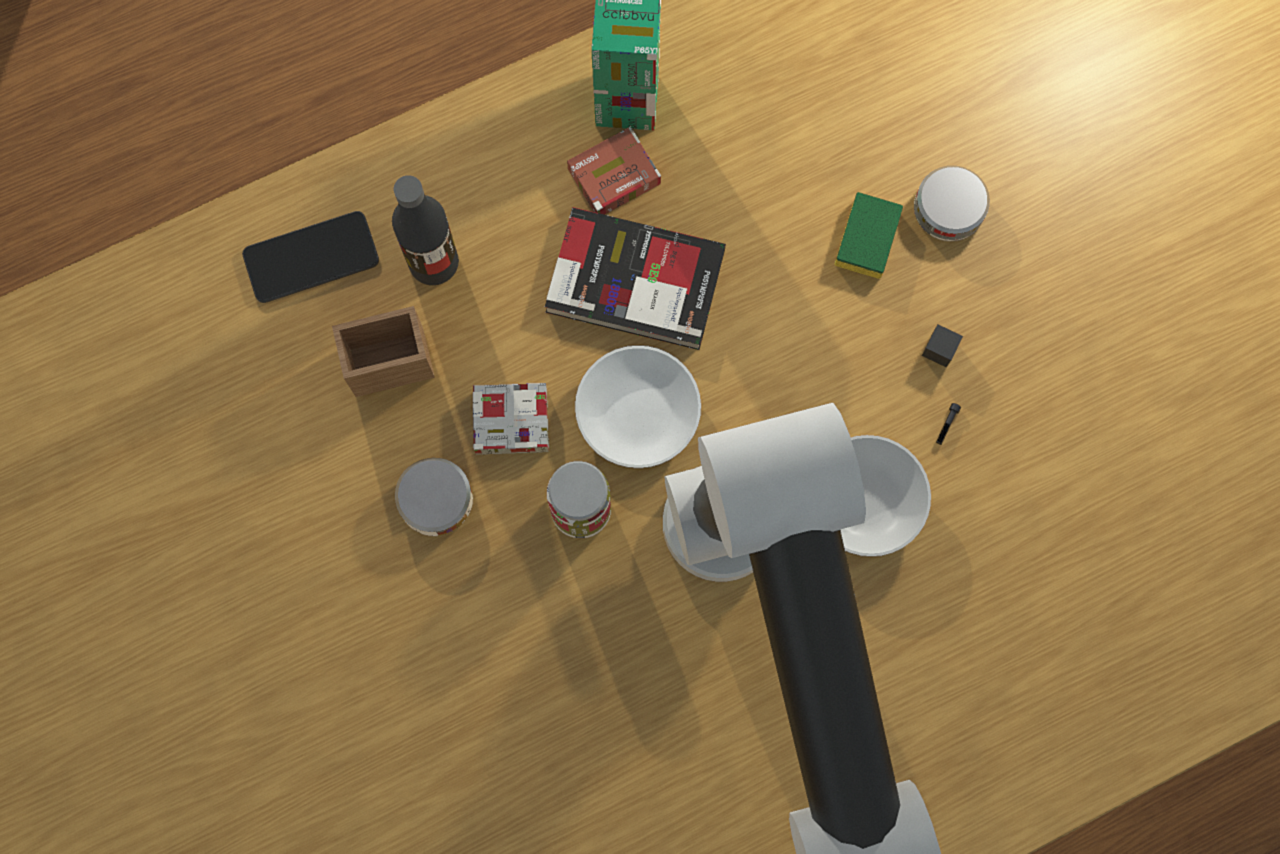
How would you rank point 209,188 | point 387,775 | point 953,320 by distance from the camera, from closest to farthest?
point 387,775 → point 953,320 → point 209,188

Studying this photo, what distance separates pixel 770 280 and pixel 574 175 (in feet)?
0.864

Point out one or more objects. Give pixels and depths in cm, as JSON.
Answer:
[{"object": "can", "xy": [433, 496], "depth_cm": 188.2}, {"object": "bowl", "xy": [638, 406], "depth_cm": 193.9}]

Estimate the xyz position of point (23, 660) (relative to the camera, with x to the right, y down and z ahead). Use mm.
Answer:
(-688, 260, 1873)

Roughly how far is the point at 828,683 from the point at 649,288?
2.364 ft

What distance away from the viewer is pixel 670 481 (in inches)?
70.29

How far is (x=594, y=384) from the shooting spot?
6.346 feet

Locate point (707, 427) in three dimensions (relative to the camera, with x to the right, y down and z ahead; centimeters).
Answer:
(7.8, 0.1, 193.8)

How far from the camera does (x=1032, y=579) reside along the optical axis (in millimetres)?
1898

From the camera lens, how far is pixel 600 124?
201.7cm

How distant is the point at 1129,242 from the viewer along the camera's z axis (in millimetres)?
1992

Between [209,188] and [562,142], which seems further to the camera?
[209,188]

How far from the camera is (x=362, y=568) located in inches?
74.74

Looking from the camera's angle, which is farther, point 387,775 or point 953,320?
point 953,320

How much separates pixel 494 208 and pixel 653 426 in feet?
1.075

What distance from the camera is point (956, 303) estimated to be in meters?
1.974

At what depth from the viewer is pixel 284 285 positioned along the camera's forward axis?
6.455 ft

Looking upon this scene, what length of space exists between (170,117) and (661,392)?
57.33 inches
